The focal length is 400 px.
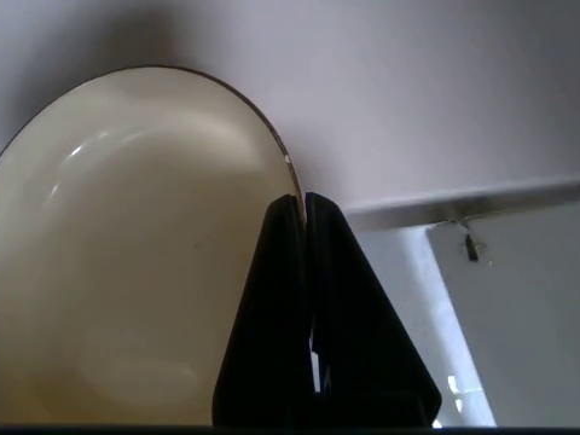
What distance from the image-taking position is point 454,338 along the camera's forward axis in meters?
0.57

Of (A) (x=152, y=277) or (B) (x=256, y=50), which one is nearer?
(A) (x=152, y=277)

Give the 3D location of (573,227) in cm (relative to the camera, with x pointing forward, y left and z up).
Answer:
(23.4, -16.4, -0.6)

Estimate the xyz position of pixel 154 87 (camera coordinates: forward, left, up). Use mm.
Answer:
(143, 50, 48)

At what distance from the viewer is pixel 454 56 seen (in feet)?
0.64

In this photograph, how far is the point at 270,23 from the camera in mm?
201

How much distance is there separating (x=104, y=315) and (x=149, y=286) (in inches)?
0.83

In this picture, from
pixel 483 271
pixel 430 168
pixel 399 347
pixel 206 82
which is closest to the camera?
pixel 399 347

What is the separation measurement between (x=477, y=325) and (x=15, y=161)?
0.43 meters

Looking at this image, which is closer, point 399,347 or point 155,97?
point 399,347

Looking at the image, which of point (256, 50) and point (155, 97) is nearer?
point (155, 97)

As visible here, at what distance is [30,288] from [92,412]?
2.12 inches

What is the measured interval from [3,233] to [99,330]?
5.4 cm

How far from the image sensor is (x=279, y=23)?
0.660 ft

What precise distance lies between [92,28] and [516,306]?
359mm

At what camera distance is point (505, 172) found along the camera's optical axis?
0.19 m

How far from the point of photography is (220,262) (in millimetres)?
145

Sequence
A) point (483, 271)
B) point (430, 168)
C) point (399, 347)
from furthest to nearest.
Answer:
point (483, 271)
point (430, 168)
point (399, 347)

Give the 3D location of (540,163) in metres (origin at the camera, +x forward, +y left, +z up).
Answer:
(0.187, -0.117, 0.025)

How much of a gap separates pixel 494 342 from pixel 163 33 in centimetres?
39.3

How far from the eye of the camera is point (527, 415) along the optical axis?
1.219 ft

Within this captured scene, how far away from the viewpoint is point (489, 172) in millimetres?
189

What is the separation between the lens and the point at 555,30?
192 millimetres
